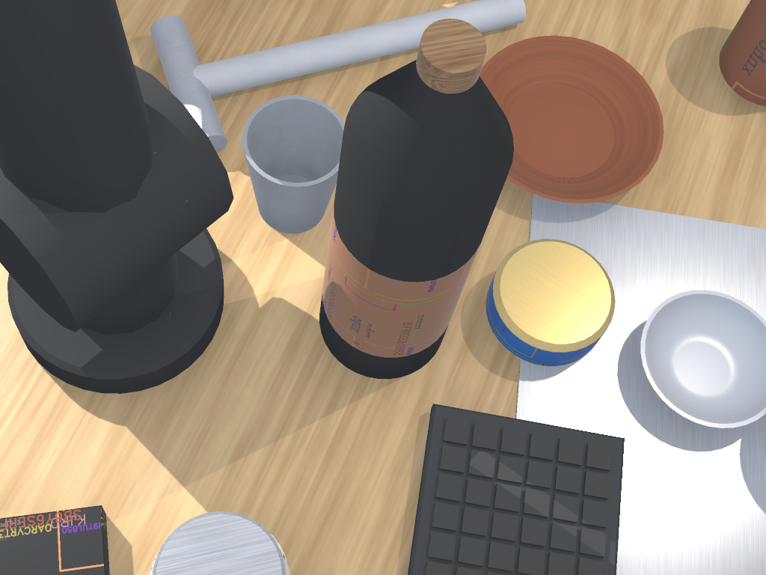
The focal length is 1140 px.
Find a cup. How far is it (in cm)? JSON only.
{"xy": [293, 156], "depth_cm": 80.9}
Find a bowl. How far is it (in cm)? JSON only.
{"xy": [707, 358], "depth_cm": 79.7}
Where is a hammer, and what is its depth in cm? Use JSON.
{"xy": [301, 55], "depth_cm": 84.8}
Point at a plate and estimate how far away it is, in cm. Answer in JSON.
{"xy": [574, 118], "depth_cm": 87.2}
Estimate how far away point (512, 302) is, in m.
0.765
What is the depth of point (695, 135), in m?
0.884
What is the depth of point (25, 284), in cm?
65.8
